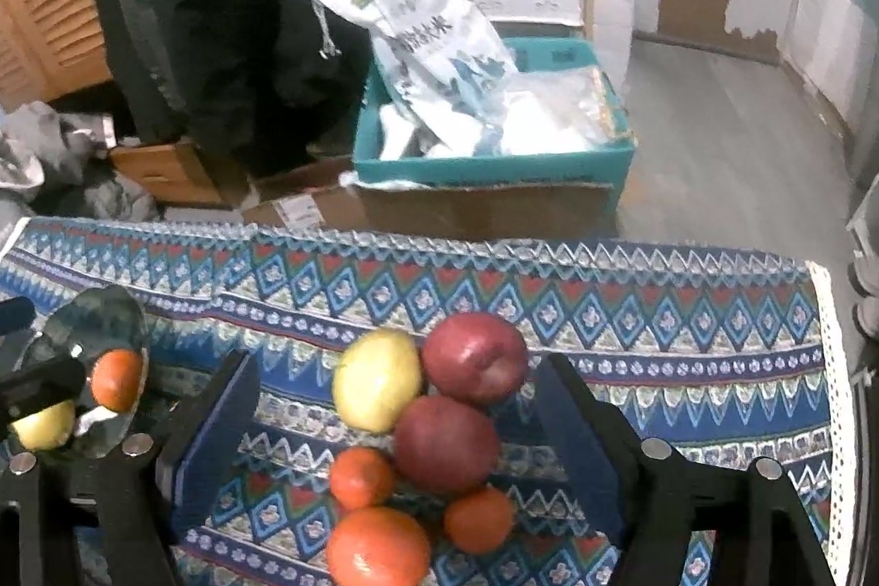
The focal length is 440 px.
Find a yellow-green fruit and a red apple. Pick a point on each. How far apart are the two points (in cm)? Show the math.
Yellow-green fruit: at (377, 380), depth ≈ 28.5 cm
Red apple: at (475, 355), depth ≈ 27.9 cm
Difference across the image ≈ 6.8 cm
Depth difference = 28.5 − 27.9 = 0.6 cm
Total distance = √(difference across the image² + depth difference²) = √(6.8² + 0.6²) = 6.8 cm
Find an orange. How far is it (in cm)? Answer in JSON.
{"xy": [377, 549], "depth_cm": 21.6}
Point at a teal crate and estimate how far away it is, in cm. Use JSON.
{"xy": [604, 166], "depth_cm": 47.8}
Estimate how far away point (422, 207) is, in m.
0.565
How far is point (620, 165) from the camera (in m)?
0.473
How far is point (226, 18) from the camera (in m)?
0.516
